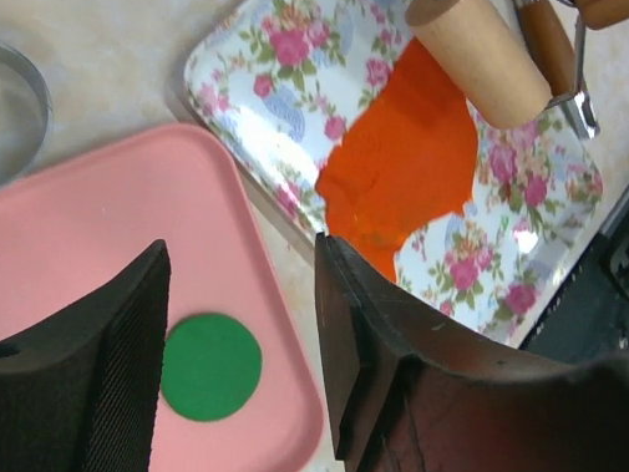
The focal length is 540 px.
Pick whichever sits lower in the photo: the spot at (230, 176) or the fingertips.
The fingertips.
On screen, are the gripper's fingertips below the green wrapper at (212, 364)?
No.
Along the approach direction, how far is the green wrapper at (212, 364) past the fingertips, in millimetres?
35 mm.
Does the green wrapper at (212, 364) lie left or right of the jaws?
Left.
